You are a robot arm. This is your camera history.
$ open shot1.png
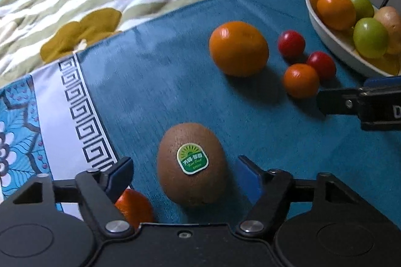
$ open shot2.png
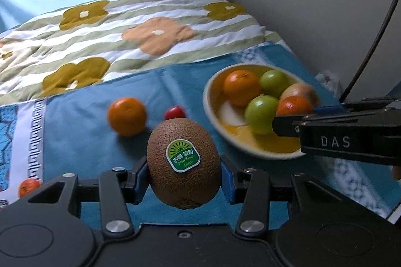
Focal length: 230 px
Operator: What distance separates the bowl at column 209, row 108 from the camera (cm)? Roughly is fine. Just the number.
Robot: 32
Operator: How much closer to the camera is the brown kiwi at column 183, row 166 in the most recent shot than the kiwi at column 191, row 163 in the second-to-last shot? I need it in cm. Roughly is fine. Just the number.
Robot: 2
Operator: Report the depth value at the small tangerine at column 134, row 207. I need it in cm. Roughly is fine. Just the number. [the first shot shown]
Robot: 14
